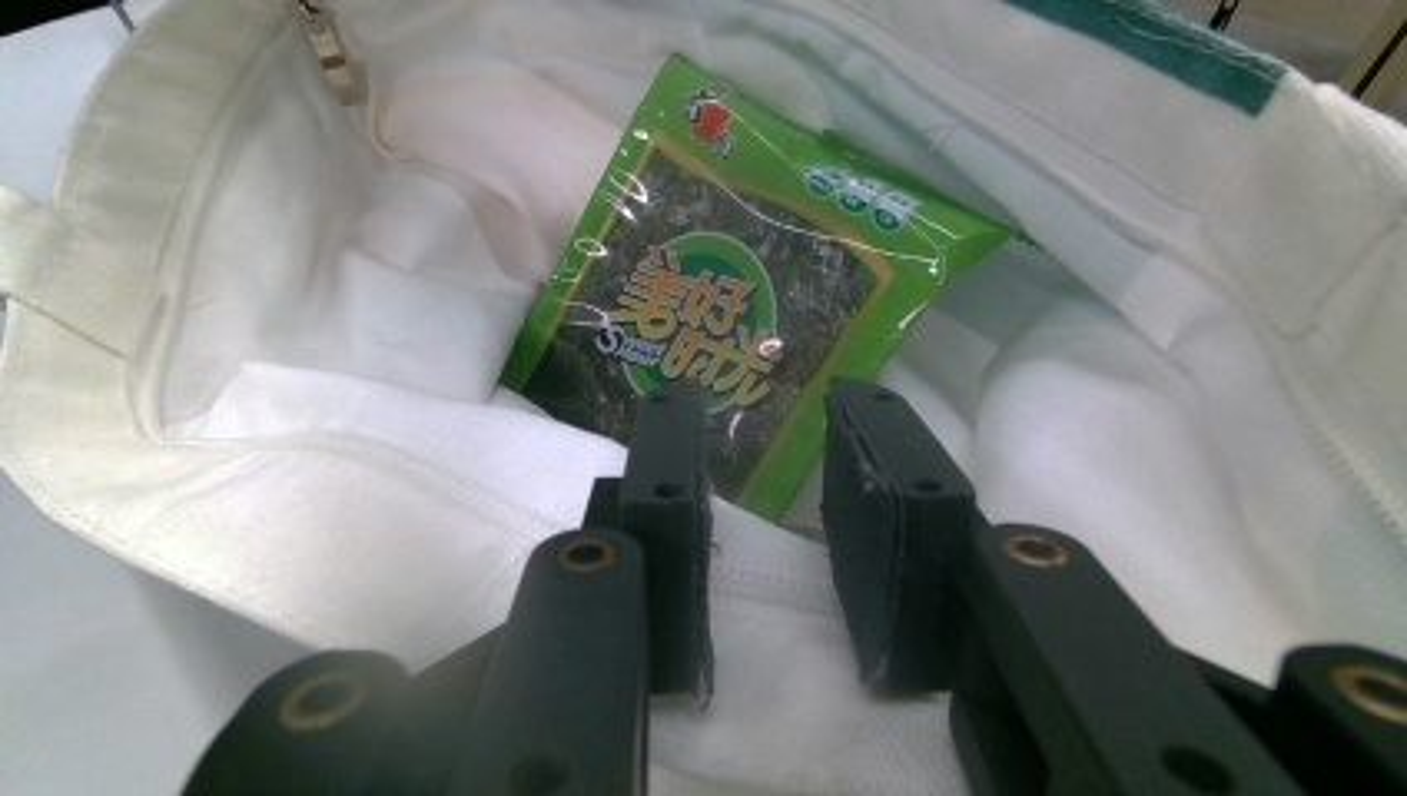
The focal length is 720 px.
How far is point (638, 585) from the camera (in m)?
0.064
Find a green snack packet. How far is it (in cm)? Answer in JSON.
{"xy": [758, 257], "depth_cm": 19.3}
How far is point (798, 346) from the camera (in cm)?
18.5
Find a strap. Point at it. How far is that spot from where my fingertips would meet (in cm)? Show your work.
Where the fingertips would meet: at (759, 439), depth ≈ 11.2 cm
Strap: at (71, 276), depth ≈ 18.1 cm
Ahead = object depth - fingertip depth = 18.1 - 11.2 = 6.9 cm
Right of the fingertips ≈ -16.9 cm
Down from the fingertips ≈ -3.7 cm
Total distance = √(ahead² + right² + down²) = √(6.9² + (-16.9)² + (-3.7)²) = 18.6 cm
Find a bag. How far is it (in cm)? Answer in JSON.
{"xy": [277, 270], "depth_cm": 22.2}
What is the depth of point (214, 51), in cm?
20.1
